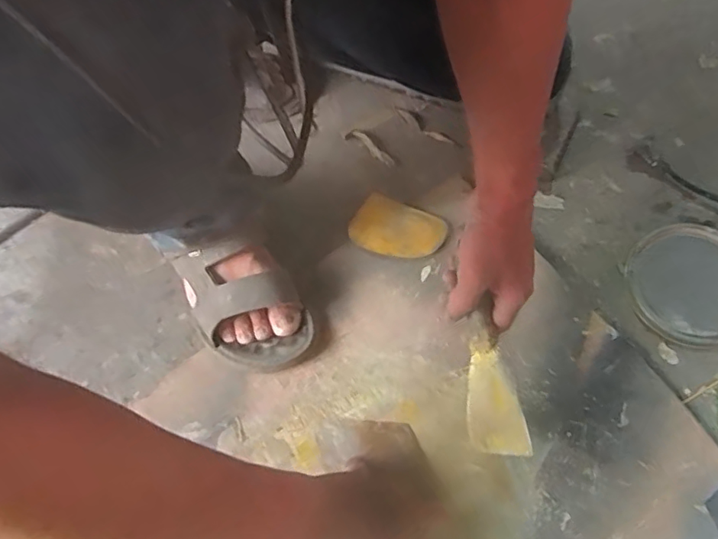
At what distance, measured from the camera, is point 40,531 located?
27.4 cm

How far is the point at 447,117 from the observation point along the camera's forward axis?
0.67m

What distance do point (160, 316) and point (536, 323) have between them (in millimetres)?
385

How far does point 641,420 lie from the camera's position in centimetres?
47.4

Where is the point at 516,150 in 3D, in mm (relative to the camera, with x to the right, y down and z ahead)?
(111, -83, 374)

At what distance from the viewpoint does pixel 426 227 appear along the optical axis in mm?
591

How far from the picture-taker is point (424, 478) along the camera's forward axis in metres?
0.49

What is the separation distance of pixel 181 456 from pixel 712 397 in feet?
1.55

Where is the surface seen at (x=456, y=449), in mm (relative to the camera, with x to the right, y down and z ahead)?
(92, 168, 494)

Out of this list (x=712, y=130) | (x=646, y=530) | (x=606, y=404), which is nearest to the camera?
(x=646, y=530)

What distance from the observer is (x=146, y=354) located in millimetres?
594

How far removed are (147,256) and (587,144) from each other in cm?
51.0

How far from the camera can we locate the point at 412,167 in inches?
25.65

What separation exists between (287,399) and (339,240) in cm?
19.4

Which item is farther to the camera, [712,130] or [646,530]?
[712,130]

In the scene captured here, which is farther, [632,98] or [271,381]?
[632,98]

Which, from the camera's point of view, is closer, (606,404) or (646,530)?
(646,530)

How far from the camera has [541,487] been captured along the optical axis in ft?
1.52

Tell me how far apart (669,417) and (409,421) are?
0.25 meters

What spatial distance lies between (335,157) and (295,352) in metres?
0.24

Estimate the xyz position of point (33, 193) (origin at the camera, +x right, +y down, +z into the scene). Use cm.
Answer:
(-12.7, -2.9, 25.4)

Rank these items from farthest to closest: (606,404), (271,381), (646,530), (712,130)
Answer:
(712,130)
(271,381)
(606,404)
(646,530)

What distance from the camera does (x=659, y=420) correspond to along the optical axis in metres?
0.47
